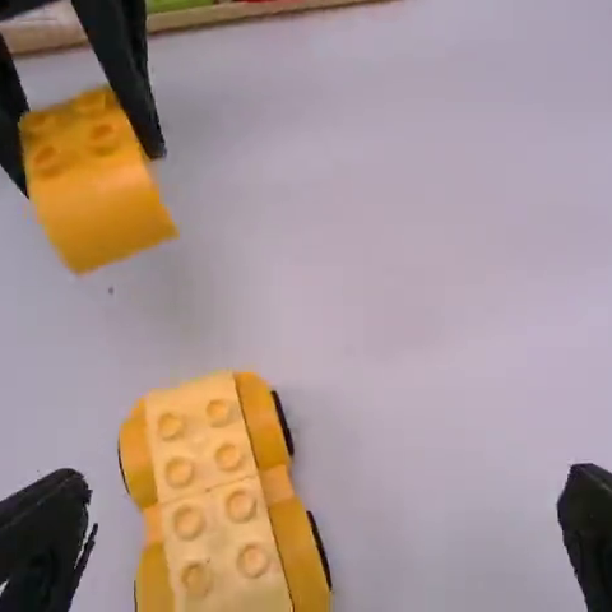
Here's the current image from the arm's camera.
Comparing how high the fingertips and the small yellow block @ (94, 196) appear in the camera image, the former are lower.
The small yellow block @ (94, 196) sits 9.9 cm from the gripper's fingertips.
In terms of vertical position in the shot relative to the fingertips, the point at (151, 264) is further up.
